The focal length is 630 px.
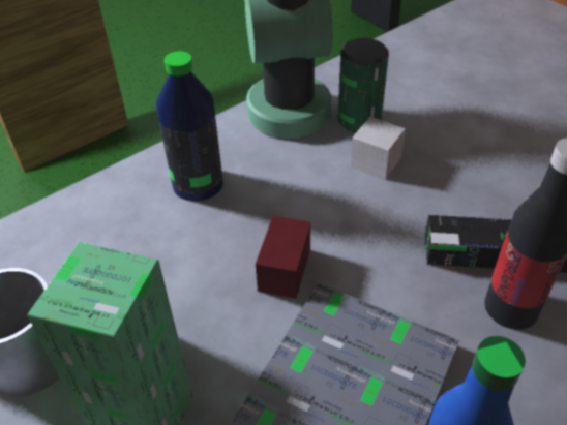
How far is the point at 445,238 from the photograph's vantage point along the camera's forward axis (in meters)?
0.73

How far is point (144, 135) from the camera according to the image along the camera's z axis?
2.13 metres

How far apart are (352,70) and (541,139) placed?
300 mm

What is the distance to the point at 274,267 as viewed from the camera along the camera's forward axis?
686mm

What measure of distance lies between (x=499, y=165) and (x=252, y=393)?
18.68 inches

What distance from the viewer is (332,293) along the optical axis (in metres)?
0.70

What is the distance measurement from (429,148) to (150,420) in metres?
0.55

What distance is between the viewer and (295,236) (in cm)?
71.7

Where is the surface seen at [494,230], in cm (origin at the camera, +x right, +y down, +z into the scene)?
(24.7, 2.1, 73.4)

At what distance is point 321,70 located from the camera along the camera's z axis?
3.401 feet

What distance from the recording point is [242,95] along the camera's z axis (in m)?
2.28

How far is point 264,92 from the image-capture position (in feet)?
3.04

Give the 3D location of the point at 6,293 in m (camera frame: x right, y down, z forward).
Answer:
(-0.281, 0.082, 0.656)

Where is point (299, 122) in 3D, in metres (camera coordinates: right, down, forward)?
(0.023, -0.127, 0.892)

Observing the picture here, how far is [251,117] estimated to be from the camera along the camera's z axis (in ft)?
3.03
